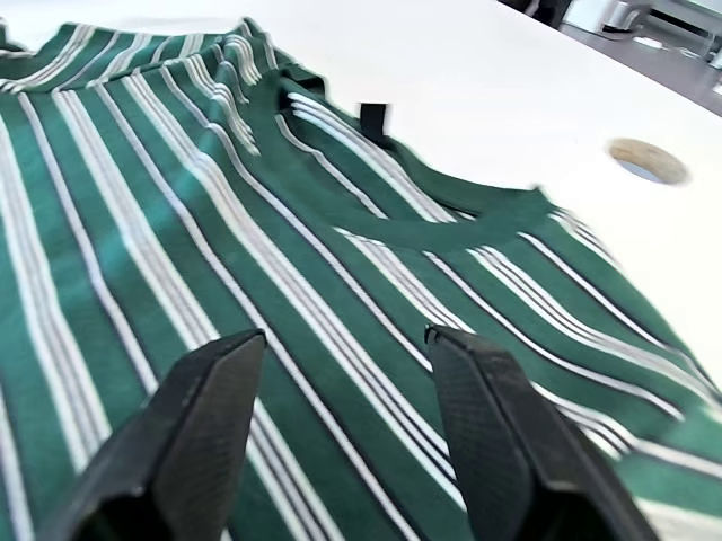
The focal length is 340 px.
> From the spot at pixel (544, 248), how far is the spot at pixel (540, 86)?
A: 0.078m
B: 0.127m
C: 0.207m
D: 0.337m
C
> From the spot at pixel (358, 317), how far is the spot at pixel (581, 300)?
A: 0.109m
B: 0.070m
A
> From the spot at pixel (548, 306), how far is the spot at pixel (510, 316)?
0.020m
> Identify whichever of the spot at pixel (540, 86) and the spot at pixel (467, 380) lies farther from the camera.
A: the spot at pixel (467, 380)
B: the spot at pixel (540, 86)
B
